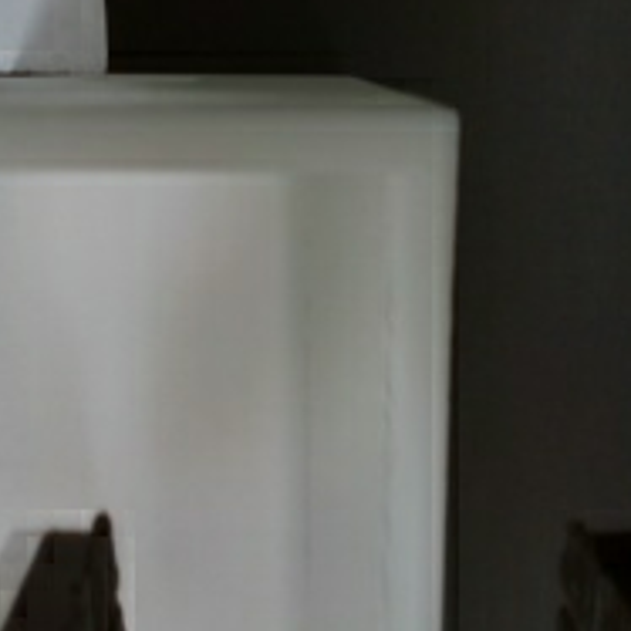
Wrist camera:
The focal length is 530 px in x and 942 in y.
<question>What's the camera's distance to pixel 521,8?</question>
<answer>0.181 m.</answer>
<question>What's the camera's distance to pixel 521,538?</question>
<answer>0.210 m.</answer>
<question>What's the camera's distance to pixel 544,102?</question>
<answer>0.186 m.</answer>
